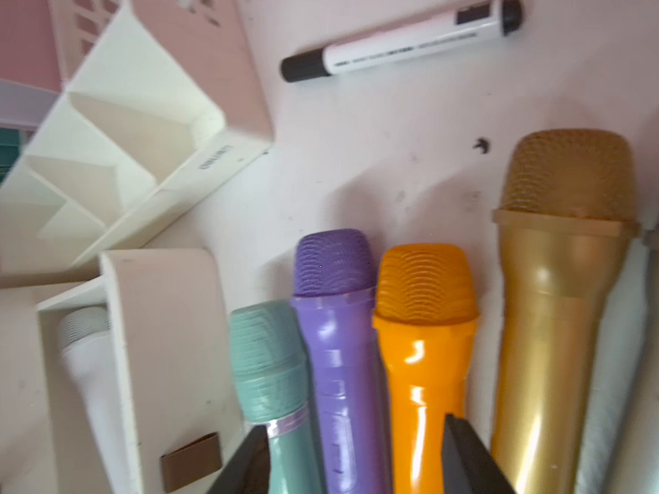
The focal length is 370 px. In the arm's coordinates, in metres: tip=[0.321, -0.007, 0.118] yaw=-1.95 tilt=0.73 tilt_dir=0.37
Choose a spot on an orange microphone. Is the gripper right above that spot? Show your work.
Orange microphone: at (425, 314)
Spot straight below the gripper: (449, 369)
Offset right in the picture: about -0.008 m
Offset up in the picture: about 0.022 m
Picture right, in the arm's axes = (cos(yaw), sin(yaw)) = (cos(-1.95), sin(-1.95)) = (-0.370, -0.929)
Picture up, in the arm's axes = (-sin(yaw), cos(yaw)) = (0.929, -0.370)
Move = offset right * picture right + offset up * picture up = -0.008 * (-0.370, -0.929) + 0.022 * (0.929, -0.370) = (0.023, -0.001) m
Target = tip + move = (0.321, -0.007) + (0.023, -0.001) = (0.344, -0.008) m
Distance to move = sqrt(0.023^2 + (-0.001)^2) = 0.023 m
Lined up (within 0.02 m)? 0.023 >= 0.02, so no
